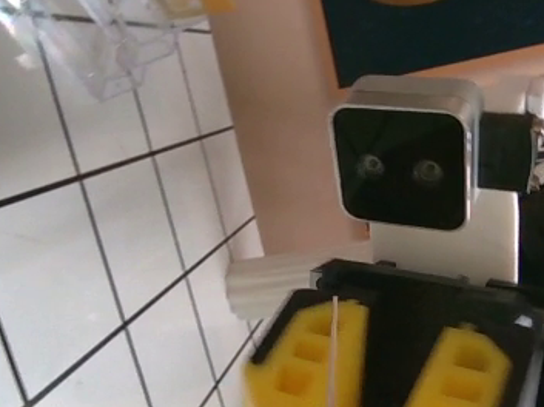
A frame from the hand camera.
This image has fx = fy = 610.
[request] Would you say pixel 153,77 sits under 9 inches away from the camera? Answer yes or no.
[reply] no
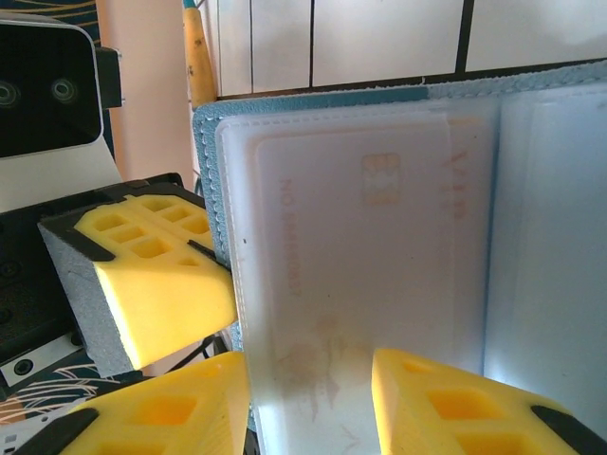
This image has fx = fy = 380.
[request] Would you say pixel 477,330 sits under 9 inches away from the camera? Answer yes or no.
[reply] yes
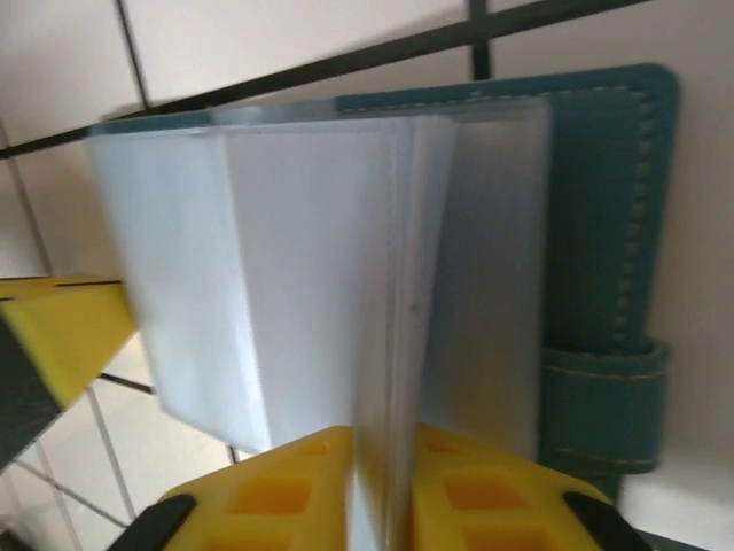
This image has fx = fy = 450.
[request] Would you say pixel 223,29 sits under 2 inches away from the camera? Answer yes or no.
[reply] no
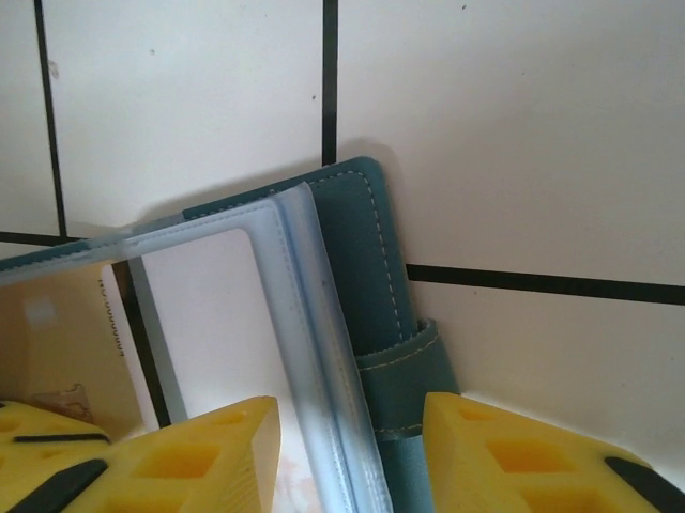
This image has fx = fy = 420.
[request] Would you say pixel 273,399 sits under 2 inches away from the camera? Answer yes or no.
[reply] no
